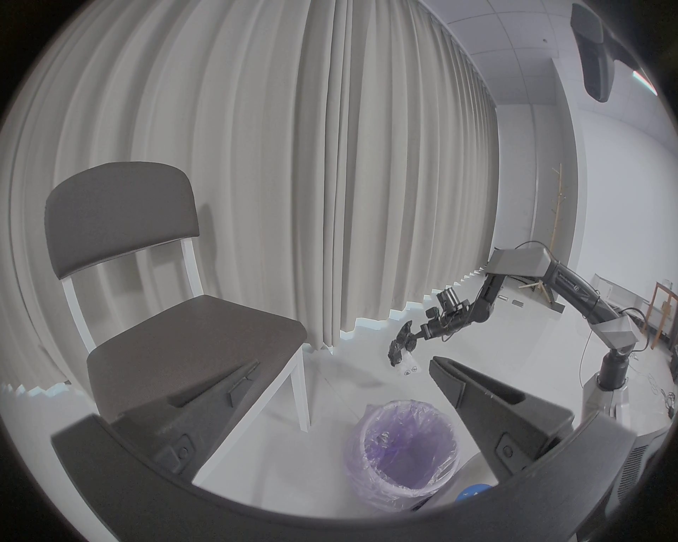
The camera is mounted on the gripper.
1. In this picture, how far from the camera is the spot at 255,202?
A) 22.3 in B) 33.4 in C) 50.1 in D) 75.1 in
A) 22.3 in
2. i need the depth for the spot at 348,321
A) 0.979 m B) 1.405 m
A) 0.979 m
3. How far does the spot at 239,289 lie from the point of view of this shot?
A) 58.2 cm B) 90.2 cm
A) 58.2 cm
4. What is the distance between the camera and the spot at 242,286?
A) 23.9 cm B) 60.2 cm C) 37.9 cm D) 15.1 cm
B) 60.2 cm
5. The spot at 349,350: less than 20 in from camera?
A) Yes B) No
B) No
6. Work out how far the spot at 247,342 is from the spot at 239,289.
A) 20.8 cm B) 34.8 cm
B) 34.8 cm
